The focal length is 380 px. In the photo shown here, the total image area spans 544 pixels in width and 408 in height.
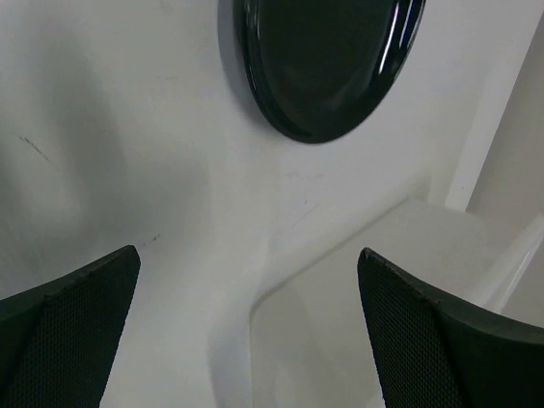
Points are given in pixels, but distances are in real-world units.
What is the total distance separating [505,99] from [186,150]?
497 mm

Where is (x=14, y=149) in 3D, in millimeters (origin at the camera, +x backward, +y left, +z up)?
(-136, 95, 20)

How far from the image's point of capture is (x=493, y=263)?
0.984 feet

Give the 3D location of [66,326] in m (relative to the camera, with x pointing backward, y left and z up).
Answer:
(-0.093, 0.052, -0.031)

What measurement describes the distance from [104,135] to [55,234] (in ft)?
0.160

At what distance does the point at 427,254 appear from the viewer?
1.062 feet

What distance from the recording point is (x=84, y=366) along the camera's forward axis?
0.102 meters

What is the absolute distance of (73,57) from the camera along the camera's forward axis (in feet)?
0.449

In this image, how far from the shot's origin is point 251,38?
0.172 meters

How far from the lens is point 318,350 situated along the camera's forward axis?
0.249m

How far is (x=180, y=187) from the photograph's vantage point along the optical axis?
19.8 cm

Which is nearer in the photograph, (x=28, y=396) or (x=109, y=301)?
(x=28, y=396)

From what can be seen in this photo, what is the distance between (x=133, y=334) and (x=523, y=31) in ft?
1.693

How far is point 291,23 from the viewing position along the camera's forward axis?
190 millimetres

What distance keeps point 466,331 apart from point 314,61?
17.7 centimetres

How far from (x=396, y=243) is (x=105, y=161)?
0.264m

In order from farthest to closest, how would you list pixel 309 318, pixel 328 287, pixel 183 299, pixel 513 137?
pixel 513 137 > pixel 328 287 > pixel 309 318 > pixel 183 299

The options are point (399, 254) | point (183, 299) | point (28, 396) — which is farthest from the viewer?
point (399, 254)

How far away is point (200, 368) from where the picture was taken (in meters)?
0.288

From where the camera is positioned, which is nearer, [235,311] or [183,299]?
[183,299]

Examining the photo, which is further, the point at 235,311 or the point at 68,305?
the point at 235,311

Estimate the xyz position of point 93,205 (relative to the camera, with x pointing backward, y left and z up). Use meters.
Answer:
(-0.168, 0.081, -0.001)

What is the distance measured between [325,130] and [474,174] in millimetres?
429
